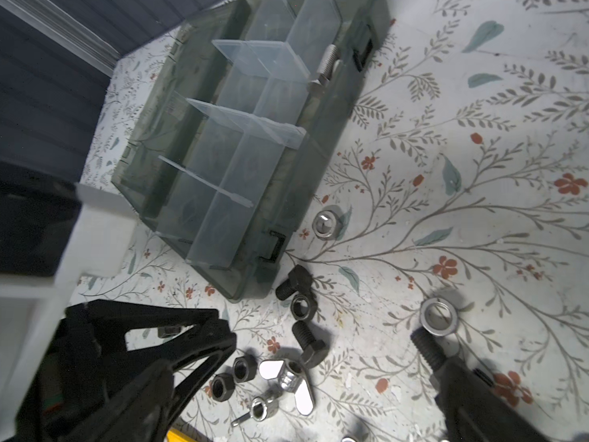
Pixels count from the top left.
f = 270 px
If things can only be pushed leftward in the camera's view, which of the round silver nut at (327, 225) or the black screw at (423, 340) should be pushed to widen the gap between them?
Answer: The round silver nut.
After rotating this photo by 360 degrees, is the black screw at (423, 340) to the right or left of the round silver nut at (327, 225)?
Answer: Right.
